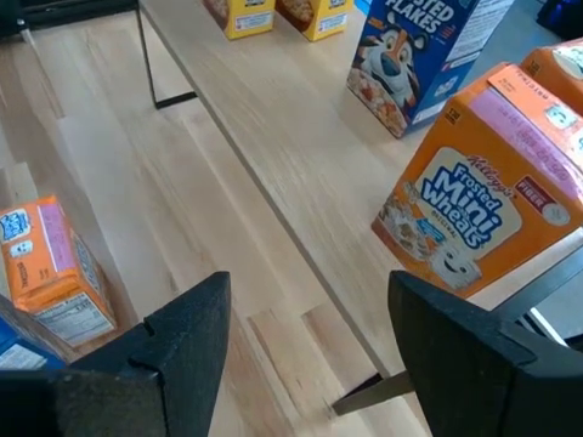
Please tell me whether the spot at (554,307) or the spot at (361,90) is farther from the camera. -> the spot at (554,307)
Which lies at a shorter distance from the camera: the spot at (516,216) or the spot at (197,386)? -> the spot at (197,386)
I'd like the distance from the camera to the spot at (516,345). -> 6.5 cm
